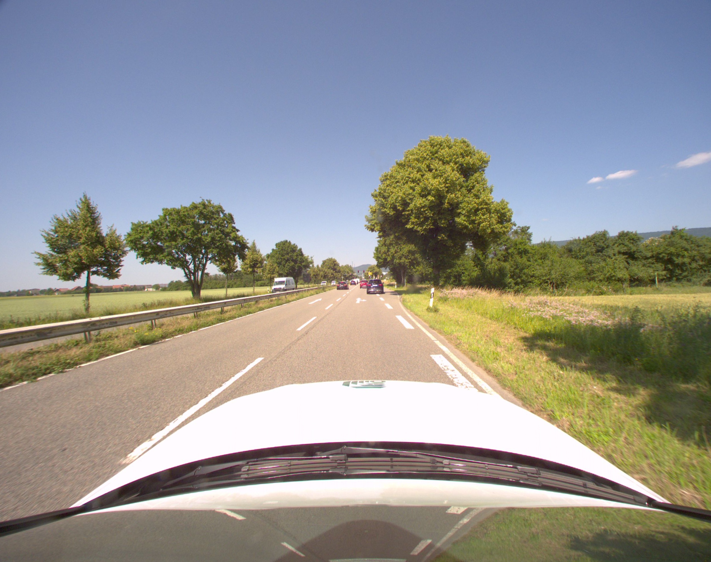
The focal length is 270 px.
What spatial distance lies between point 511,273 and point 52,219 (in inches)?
1541

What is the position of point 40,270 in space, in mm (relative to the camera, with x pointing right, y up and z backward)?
(-24100, 686, -20038)

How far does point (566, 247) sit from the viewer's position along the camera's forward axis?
41.6 m

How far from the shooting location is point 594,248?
38.0 metres

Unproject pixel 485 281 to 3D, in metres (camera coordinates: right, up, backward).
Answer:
(13.77, -0.25, -29.26)

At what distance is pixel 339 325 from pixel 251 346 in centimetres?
332

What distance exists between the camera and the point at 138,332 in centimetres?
779

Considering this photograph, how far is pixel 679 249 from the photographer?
33.7 metres

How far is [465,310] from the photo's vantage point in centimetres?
1151

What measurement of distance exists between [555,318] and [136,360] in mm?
9667

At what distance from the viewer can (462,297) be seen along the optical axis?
13.7 metres

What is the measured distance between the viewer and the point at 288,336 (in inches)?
299

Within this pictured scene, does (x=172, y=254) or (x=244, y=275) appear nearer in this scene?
(x=172, y=254)

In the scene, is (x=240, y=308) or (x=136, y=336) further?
(x=240, y=308)

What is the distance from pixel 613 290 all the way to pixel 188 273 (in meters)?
44.2

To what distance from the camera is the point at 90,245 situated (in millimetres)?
20537

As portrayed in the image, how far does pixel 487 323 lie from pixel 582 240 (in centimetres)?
4431

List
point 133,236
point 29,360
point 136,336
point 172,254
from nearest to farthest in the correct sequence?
point 29,360 → point 136,336 → point 133,236 → point 172,254

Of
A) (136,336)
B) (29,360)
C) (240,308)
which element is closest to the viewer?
(29,360)

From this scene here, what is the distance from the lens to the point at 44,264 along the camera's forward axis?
20.0 metres

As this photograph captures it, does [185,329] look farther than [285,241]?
No

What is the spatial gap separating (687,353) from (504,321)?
15.2ft

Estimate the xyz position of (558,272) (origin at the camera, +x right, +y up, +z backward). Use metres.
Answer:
(20.34, 0.73, -27.35)
